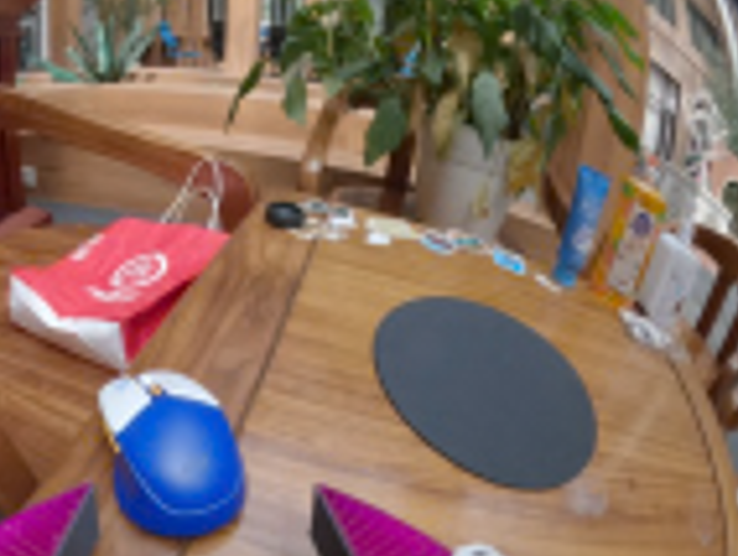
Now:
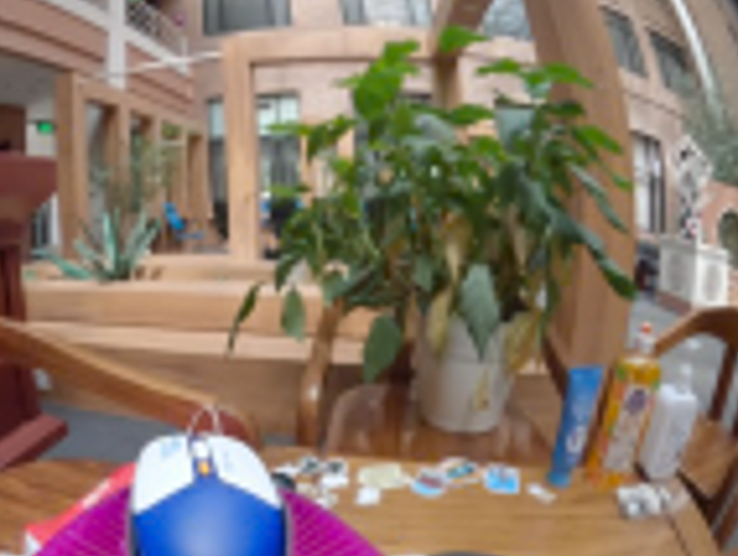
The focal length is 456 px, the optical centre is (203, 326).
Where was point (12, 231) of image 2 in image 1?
[7, 24]
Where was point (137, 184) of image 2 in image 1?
[133, 1]
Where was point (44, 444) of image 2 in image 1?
[29, 227]
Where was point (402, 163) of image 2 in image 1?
out of view
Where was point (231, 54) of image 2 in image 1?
out of view
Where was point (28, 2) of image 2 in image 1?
out of view
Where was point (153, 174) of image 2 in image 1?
out of view
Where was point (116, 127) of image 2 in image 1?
out of view
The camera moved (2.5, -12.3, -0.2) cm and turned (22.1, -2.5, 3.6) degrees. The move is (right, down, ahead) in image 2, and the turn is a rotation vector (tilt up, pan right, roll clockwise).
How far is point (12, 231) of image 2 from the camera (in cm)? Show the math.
Match in image 1: (7, 24)
Lens distortion: too large to triangulate
Estimated depth ≈ 146.9 cm
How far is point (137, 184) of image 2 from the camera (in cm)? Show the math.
Match in image 1: (133, 1)
Lens distortion: too large to triangulate
Estimated depth ≈ 594.4 cm
